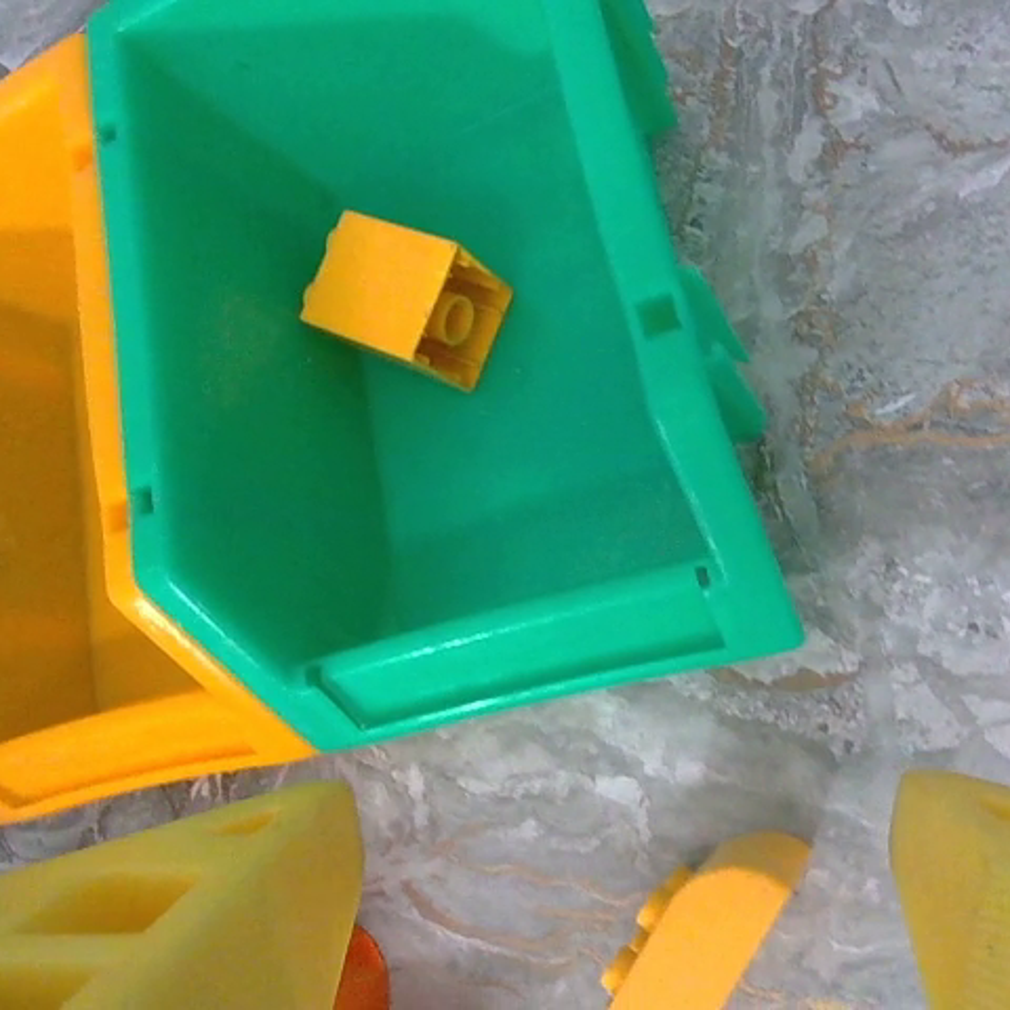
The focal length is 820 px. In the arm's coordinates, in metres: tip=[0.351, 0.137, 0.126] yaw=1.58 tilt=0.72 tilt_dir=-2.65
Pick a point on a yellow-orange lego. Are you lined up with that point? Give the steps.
Yellow-orange lego: pixel (705, 924)
Going straight down, the gripper lands at: (799, 732)
Gap right in the image ~ -0.015 m
Gap up in the image ~ -0.035 m
Image right, in the arm's axes = (cos(yaw), sin(yaw)) = (cos(1.58), sin(1.58)) = (-0.009, 1.000)
Image up, in the arm's axes = (-sin(yaw), cos(yaw)) = (-1.000, -0.009)
Move = gap right * image right + gap up * image up = -0.015 * (-0.009, 1.000) + (-0.035) * (-1.000, -0.009) = (0.035, -0.015) m
Goal = tip + move = (0.351, 0.137) + (0.035, -0.015) = (0.386, 0.122) m
Distance to move = sqrt(0.035**2 + (-0.015)**2) = 0.038 m
Lined up (within 0.02 m)? 0.038 >= 0.02, so no
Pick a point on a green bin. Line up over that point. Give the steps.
Green bin: pixel (407, 552)
Going straight down, the gripper lands at: (799, 732)
Gap right in the image ~ -0.107 m
Gap up in the image ~ 0.049 m
Image right, in the arm's axes = (cos(yaw), sin(yaw)) = (cos(1.58), sin(1.58)) = (-0.009, 1.000)
Image up, in the arm's axes = (-sin(yaw), cos(yaw)) = (-1.000, -0.009)
Move = gap right * image right + gap up * image up = -0.107 * (-0.009, 1.000) + 0.049 * (-1.000, -0.009) = (-0.048, -0.107) m
Goal = tip + move = (0.351, 0.137) + (-0.048, -0.107) = (0.303, 0.030) m
Distance to move = sqrt((-0.048)**2 + (-0.107)**2) = 0.117 m
Lined up before the move (within 0.02 m)? 0.117 >= 0.02, so no
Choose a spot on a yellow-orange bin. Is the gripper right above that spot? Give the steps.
Yellow-orange bin: pixel (41, 693)
Going straight down, the gripper lands at: (799, 732)
Gap right in the image ~ -0.229 m
Gap up in the image ~ 0.009 m
Image right, in the arm's axes = (cos(yaw), sin(yaw)) = (cos(1.58), sin(1.58)) = (-0.009, 1.000)
Image up, in the arm's axes = (-sin(yaw), cos(yaw)) = (-1.000, -0.009)
Move = gap right * image right + gap up * image up = -0.229 * (-0.009, 1.000) + 0.009 * (-1.000, -0.009) = (-0.007, -0.229) m
Goal = tip + move = (0.351, 0.137) + (-0.007, -0.229) = (0.344, -0.092) m
Distance to move = sqrt((-0.007)**2 + (-0.229)**2) = 0.229 m
Lined up (within 0.02 m)? 0.229 >= 0.02, so no
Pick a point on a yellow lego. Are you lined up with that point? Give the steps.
Yellow lego: pixel (400, 293)
Going straight down, the gripper lands at: (799, 732)
Gap right in the image ~ -0.086 m
Gap up in the image ~ 0.109 m
Image right, in the arm's axes = (cos(yaw), sin(yaw)) = (cos(1.58), sin(1.58)) = (-0.009, 1.000)
Image up, in the arm's axes = (-sin(yaw), cos(yaw)) = (-1.000, -0.009)
Move = gap right * image right + gap up * image up = -0.086 * (-0.009, 1.000) + 0.109 * (-1.000, -0.009) = (-0.108, -0.087) m
Goal = tip + move = (0.351, 0.137) + (-0.108, -0.087) = (0.243, 0.050) m
Distance to move = sqrt((-0.108)**2 + (-0.087)**2) = 0.139 m
Lined up (within 0.02 m)? 0.139 >= 0.02, so no
